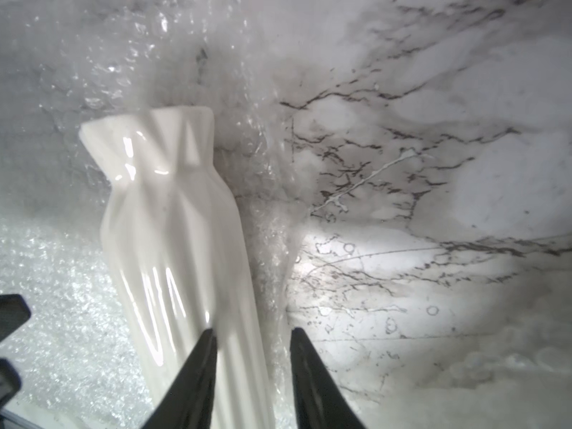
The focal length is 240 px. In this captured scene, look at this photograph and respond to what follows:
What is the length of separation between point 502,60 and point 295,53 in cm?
8.0

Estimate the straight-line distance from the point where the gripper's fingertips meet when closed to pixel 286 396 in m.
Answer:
0.10

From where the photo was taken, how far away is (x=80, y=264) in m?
0.16

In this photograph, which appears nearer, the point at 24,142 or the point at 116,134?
the point at 116,134

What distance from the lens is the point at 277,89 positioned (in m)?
0.11

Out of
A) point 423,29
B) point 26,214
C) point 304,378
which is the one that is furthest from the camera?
point 26,214

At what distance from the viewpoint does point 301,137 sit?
119mm

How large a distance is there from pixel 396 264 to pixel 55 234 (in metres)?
0.22

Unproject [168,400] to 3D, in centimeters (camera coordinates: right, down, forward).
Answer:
(-3.1, 4.5, 6.0)

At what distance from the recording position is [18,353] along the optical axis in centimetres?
19.6

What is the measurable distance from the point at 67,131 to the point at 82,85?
1.14 inches

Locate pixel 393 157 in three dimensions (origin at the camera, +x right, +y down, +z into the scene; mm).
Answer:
(48, -25, 118)

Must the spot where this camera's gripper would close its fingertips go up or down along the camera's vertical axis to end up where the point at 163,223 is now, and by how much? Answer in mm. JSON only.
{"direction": "up", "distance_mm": 45}

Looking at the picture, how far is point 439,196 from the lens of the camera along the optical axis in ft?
0.40

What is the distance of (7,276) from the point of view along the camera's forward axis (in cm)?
17.0

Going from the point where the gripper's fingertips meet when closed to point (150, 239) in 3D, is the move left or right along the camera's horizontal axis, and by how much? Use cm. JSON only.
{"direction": "left", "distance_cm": 4.1}

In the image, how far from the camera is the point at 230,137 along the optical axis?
0.12 metres

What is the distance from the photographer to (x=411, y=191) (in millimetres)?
122

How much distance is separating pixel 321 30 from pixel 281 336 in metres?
0.16

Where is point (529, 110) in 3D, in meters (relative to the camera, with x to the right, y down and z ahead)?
(0.096, -0.039, 0.109)

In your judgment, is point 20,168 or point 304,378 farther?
point 20,168

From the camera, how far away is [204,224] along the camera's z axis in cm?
9.5

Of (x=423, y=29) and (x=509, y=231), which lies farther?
(x=509, y=231)

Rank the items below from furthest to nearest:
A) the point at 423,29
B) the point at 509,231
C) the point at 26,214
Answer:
1. the point at 26,214
2. the point at 509,231
3. the point at 423,29

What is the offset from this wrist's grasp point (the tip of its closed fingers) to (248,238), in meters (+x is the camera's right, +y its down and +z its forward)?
(-0.010, -0.036, 0.042)

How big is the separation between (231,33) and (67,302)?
21.4cm

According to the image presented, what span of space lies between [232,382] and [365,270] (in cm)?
8.4
